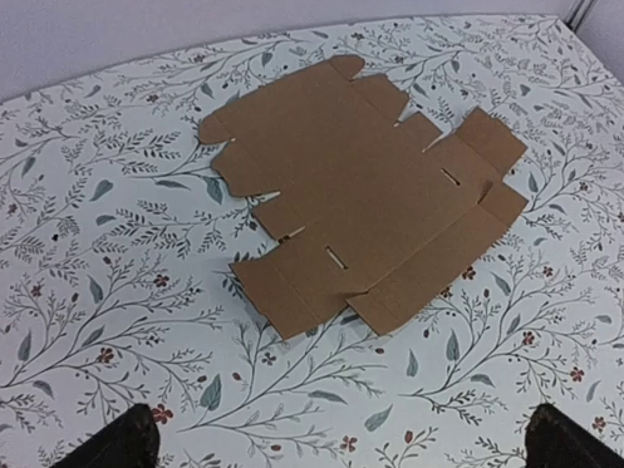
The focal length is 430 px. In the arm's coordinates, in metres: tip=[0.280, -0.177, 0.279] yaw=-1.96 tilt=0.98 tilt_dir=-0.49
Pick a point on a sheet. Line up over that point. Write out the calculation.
Sheet: pixel (96, 303)
Where the gripper would land: (291, 441)
Error right in the image ~ -0.197 m
Error up in the image ~ 0.108 m
Image right, in the arm's axes = (cos(yaw), sin(yaw)) = (cos(-1.96), sin(-1.96)) = (-0.379, -0.925)
Image up, in the arm's axes = (-sin(yaw), cos(yaw)) = (0.925, -0.379)
Move = error right * image right + error up * image up = -0.197 * (-0.379, -0.925) + 0.108 * (0.925, -0.379) = (0.175, 0.141) m
Goal = tip + move = (0.280, -0.177) + (0.175, 0.141) = (0.455, -0.036) m
Length of the move = sqrt(0.175**2 + 0.141**2) = 0.225 m
Lined up already (within 0.02 m)? 0.225 >= 0.02, so no
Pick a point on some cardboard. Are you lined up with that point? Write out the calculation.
Cardboard: pixel (383, 212)
Where the gripper would land: (291, 441)
Error right in the image ~ 0.087 m
Error up in the image ~ 0.233 m
Image right, in the arm's axes = (cos(yaw), sin(yaw)) = (cos(-1.96), sin(-1.96)) = (-0.379, -0.925)
Image up, in the arm's axes = (-sin(yaw), cos(yaw)) = (0.925, -0.379)
Move = error right * image right + error up * image up = 0.087 * (-0.379, -0.925) + 0.233 * (0.925, -0.379) = (0.183, -0.169) m
Goal = tip + move = (0.280, -0.177) + (0.183, -0.169) = (0.463, -0.346) m
Length of the move = sqrt(0.183**2 + (-0.169)**2) = 0.249 m
Lined up (within 0.02 m)? 0.249 >= 0.02, so no
